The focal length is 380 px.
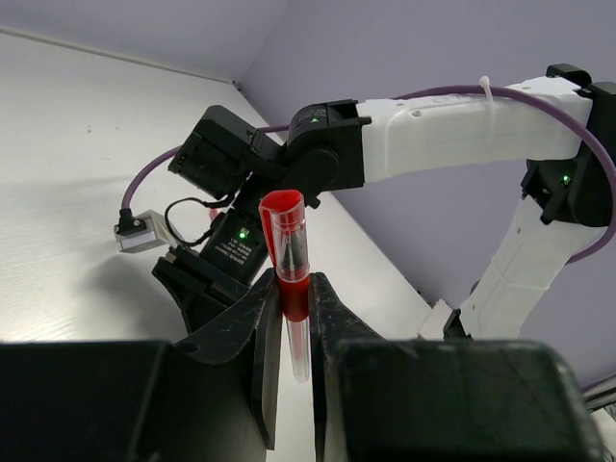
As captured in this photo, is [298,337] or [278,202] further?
[298,337]

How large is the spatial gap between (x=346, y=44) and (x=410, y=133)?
0.622 metres

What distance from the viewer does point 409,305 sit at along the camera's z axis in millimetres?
727

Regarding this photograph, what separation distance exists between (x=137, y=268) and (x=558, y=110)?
407 millimetres

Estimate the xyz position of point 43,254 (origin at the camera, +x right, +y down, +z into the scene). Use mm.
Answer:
(-245, 16, 342)

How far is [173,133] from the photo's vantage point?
24.03 inches

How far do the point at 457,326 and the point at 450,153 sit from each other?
10.81 inches

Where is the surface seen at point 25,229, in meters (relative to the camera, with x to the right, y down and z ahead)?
(-0.265, -0.007, 0.347)

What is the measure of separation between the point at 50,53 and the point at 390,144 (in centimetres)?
54.7

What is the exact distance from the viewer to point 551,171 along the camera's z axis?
337mm

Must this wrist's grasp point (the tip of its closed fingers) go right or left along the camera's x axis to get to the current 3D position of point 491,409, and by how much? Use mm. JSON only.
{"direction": "right", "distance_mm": 20}

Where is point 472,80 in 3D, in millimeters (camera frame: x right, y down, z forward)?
(306, -296, 709)

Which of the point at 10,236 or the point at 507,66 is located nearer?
the point at 10,236

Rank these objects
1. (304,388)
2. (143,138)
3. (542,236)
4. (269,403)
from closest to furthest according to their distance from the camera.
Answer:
(269,403) < (542,236) < (304,388) < (143,138)

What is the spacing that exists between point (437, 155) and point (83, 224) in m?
0.355

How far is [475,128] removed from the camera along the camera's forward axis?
0.967ft

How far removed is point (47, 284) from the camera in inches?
12.90

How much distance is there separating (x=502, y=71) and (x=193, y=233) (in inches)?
24.17

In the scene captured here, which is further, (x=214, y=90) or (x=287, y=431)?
(x=214, y=90)

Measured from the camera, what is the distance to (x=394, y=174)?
31.4 centimetres

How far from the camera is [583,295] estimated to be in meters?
0.693

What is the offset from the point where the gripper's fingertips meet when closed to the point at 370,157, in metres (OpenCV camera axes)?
(0.053, -0.080, 0.152)

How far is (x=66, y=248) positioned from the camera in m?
0.361

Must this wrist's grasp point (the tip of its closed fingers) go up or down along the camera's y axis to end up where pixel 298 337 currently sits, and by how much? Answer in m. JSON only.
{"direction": "down", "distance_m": 0.023}

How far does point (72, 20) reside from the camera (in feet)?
1.987

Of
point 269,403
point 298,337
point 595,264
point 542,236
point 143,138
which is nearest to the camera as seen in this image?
point 269,403

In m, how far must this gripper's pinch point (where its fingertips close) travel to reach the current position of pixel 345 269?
0.519
